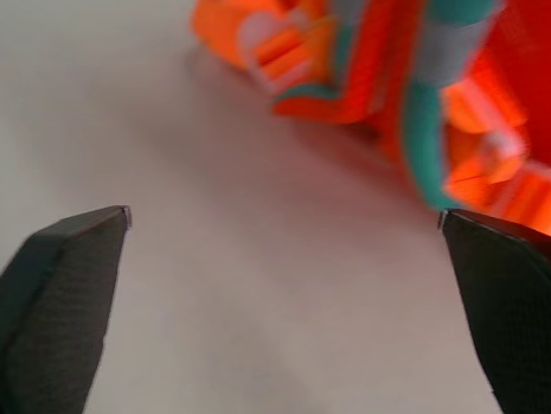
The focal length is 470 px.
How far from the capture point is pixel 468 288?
92 millimetres

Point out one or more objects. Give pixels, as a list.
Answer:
- backpack [418, 40]

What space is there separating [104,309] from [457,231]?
2.82 inches

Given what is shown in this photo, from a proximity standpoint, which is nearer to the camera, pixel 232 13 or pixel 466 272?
pixel 466 272

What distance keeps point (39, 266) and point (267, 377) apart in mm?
96

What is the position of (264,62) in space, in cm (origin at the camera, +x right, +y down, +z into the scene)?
(-0.5, -6.5, 20.9)

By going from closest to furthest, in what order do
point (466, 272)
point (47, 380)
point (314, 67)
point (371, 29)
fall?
point (47, 380), point (466, 272), point (371, 29), point (314, 67)

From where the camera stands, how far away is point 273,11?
21.9 centimetres

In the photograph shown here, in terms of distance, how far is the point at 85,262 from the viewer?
7.7 cm

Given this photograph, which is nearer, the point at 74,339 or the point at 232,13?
the point at 74,339

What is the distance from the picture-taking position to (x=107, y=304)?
3.54 inches

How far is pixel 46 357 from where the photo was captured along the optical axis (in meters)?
0.064

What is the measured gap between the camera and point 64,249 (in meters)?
0.070

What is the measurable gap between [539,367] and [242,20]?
19.3 cm

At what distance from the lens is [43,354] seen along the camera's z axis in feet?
0.206

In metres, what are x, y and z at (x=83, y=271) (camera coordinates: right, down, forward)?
(-0.032, 0.011, 0.077)

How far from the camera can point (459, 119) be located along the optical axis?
0.153 meters

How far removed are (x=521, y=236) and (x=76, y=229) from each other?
0.073 meters
